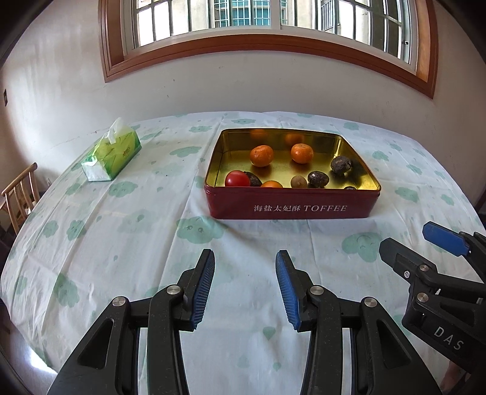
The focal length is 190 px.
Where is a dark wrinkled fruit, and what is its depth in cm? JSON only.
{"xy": [318, 179], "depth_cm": 26.4}
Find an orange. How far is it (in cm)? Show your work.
Location: (262, 154)
Endpoints: (249, 156), (273, 156)
Apparent size = 273 − 249 = 24 px
Physical size ≈ 4.0 cm
Depth = focal length × physical size / apparent size = 190 × 4.0 / 24 = 31.7 cm
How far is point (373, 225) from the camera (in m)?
0.222
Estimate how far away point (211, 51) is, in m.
0.498
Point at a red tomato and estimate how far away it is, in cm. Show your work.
Location: (235, 179)
Endpoints: (225, 178), (248, 178)
Apparent size = 248 − 225 = 23 px
Physical size ≈ 2.9 cm
Depth = focal length × physical size / apparent size = 190 × 2.9 / 23 = 24.0 cm
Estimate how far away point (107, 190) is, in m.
0.294
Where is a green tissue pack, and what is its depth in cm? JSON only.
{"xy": [118, 145], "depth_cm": 32.6}
